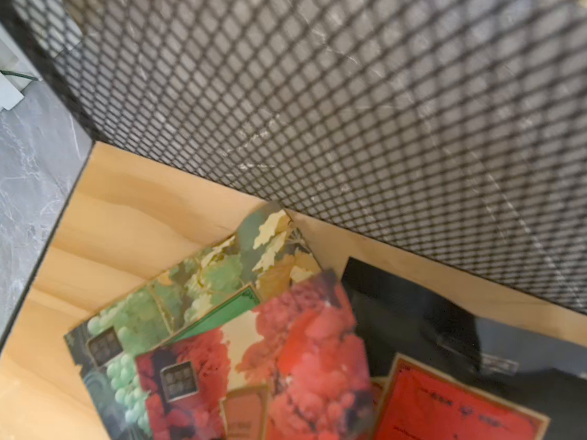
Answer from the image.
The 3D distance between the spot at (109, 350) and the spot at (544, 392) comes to 12.9 centimetres.
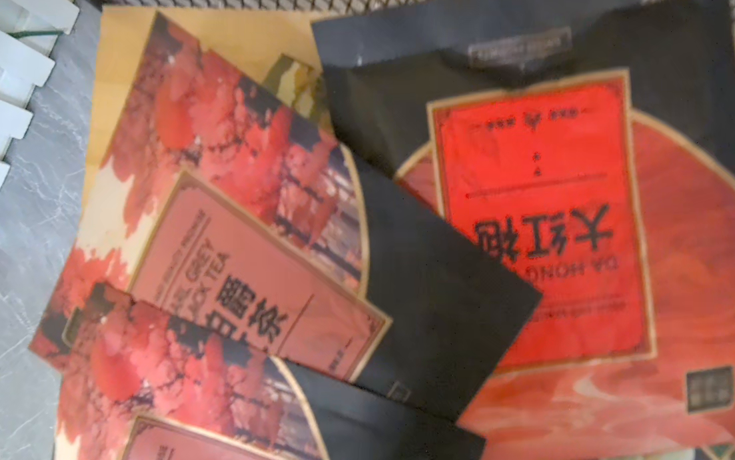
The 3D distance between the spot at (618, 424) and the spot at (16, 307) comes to 37.3 centimetres.
